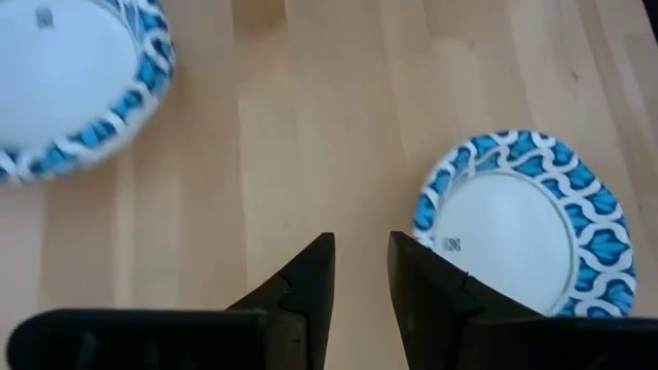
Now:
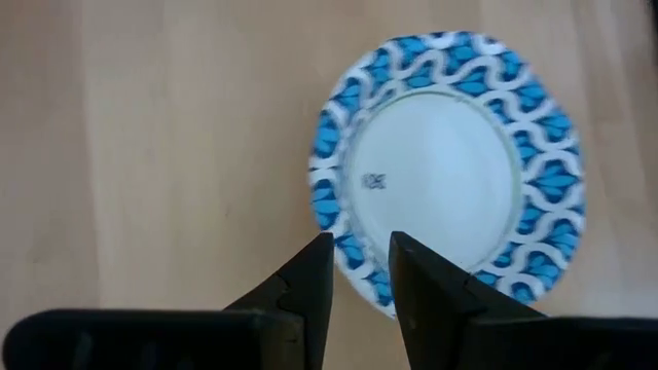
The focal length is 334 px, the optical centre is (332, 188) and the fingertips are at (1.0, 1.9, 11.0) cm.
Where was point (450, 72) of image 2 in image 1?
[513, 159]
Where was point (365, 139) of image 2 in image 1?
[445, 211]
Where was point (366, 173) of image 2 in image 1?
[446, 237]
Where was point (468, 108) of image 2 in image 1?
[527, 185]
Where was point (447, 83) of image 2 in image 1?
[510, 167]
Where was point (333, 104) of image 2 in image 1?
[429, 190]
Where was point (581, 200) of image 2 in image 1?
[631, 265]
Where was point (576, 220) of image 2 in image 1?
[630, 281]
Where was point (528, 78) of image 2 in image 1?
[578, 164]
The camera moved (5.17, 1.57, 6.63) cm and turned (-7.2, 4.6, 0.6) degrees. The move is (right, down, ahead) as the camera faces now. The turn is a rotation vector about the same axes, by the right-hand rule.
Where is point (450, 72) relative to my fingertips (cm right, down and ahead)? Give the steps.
Match in image 1: (513, 159)
Lens distortion: small
Corrected for the turn = (513, 159) rotated by (7.2, -4.6, -0.6) degrees = (482, 116)
Parallax in y = 116 - 72 = 44 px
Pixels from centre = 116 - 188 = -72 px
Depth = (focal length * move down - pixels from centre * move ahead) / parallax = (334 * 1.57 - (-72) * 6.63) / 44 = (524.38 - (-477.36)) / 44 = 1001.74 / 44 = 22.8 cm
Right of the camera = (x - centre x) * depth / focal length = (450 - 332) * 22.8 / 334 = 8.1 cm
Down from the camera = (y - centre y) * depth / focal length = (72 - 188) * 22.8 / 334 = -7.9 cm
From the fingertips = (right, down, depth) - fingertips = (8.1, -7.9, 22.8) - (1.0, 1.9, 11.0) = (7.1, -9.8, 11.8) cm
Is that point where the fingertips would close? no
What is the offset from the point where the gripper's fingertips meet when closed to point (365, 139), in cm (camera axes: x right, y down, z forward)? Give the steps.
Match in image 1: (445, 211)
Lens distortion: small
Corrected for the turn = (445, 211) rotated by (7.2, -4.6, -0.6) degrees = (416, 168)
Parallax in x = 416 - 365 = 51 px
Pixels from centre = 416 - 332 = 84 px
Depth = (focal length * move right - pixels from centre * move ahead) / parallax = (334 * 5.17 - 84 * 6.63) / 51 = (1726.78 - 556.92) / 51 = 1169.86 / 51 = 22.9 cm
Right of the camera = (x - centre x) * depth / focal length = (365 - 332) * 22.9 / 334 = 2.3 cm
Down from the camera = (y - centre y) * depth / focal length = (139 - 188) * 22.9 / 334 = -3.4 cm
From the fingertips = (right, down, depth) - fingertips = (2.3, -3.4, 22.9) - (1.0, 1.9, 11.0) = (1.3, -5.3, 11.9) cm
Is that point where the fingertips would close? no
